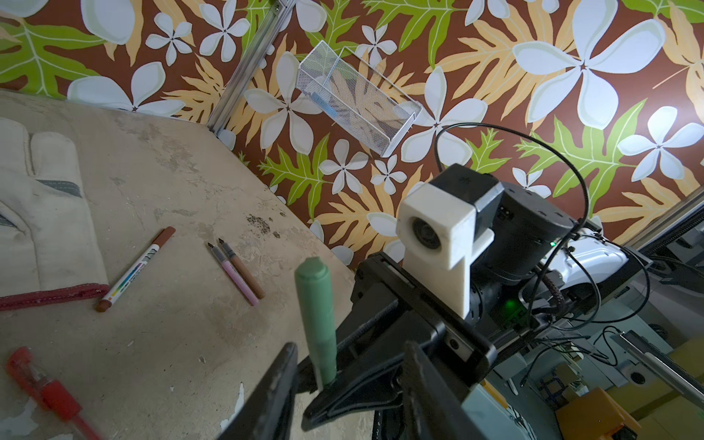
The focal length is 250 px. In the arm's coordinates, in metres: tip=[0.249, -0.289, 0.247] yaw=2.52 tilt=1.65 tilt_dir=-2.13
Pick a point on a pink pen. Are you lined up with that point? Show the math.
Pink pen: at (234, 274)
Spot straight below the gripper: below the picture
Gap right in the picture ~ -0.054 m
Gap up in the picture ~ 0.260 m
Picture right, in the arm's axes = (cos(yaw), sin(yaw)) = (cos(2.52), sin(2.52)) = (-0.813, 0.582)
Picture up, in the arm's axes = (-sin(yaw), cos(yaw)) = (-0.582, -0.813)
Move = gap right * picture right + gap up * picture up = -0.054 * (-0.813, 0.582) + 0.260 * (-0.582, -0.813) = (-0.107, -0.243) m
New position = tip + move = (0.249, -0.289) + (-0.107, -0.243) = (0.142, -0.532) m
Distance to move = sqrt((-0.107)**2 + (-0.243)**2) = 0.266 m
Lined up (within 0.02 m)? 0.266 >= 0.02, so no
